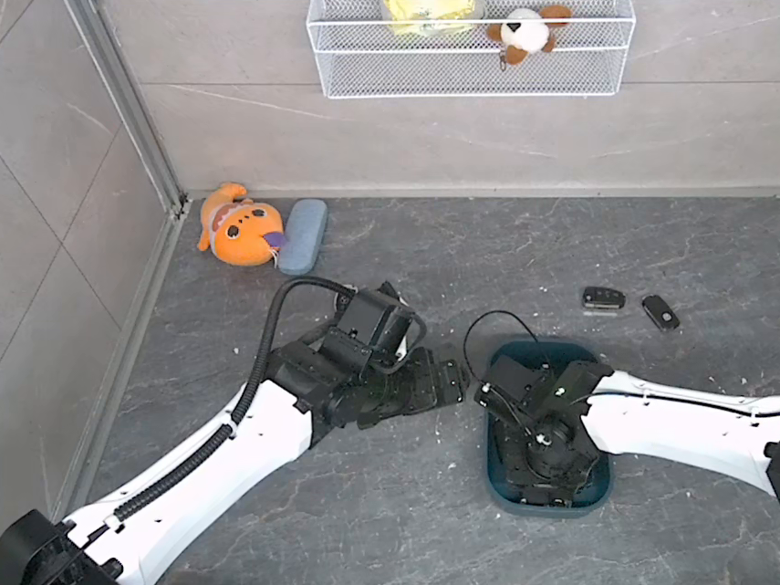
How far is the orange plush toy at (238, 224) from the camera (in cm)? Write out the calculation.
Actual size ≈ 12.4 cm
Edge pixels: (202, 217), (274, 231)
Size in the image = √((274 - 202)² + (231 - 217)²) = 73 px
Focal length ≈ 660 px
Distance from the camera = focal length × actual size / size in the image = 660 × 12.4 / 73 = 112.1 cm
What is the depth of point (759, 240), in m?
1.173
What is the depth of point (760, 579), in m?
0.818
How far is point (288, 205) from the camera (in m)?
1.187
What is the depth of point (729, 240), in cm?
116.8
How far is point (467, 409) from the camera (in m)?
0.961
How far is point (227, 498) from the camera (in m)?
0.497
